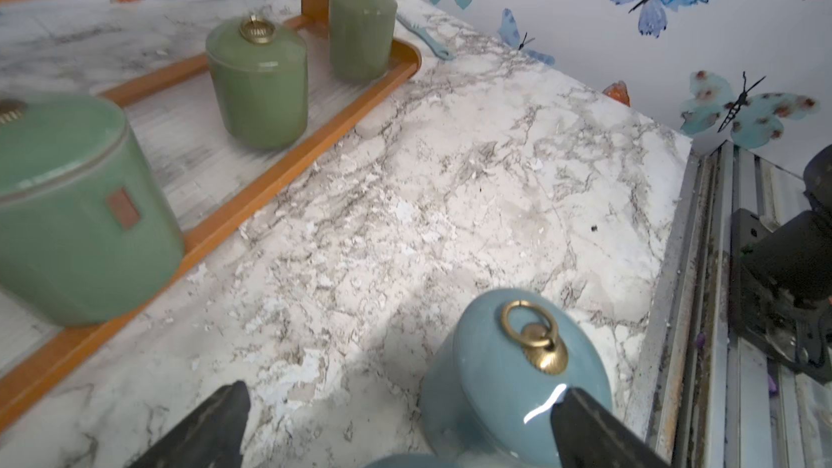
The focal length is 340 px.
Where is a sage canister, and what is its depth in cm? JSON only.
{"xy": [38, 196], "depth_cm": 12.9}
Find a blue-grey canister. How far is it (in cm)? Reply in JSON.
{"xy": [518, 351], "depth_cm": 14.3}
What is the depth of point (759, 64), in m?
0.491
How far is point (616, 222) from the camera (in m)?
0.357
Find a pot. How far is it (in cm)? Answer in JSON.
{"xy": [361, 2], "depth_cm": 34.5}
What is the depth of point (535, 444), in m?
0.130
